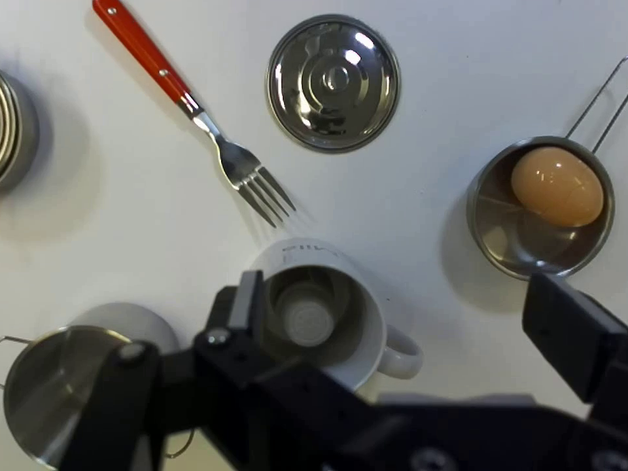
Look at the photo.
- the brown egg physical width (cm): 6
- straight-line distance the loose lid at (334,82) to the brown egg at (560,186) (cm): 16
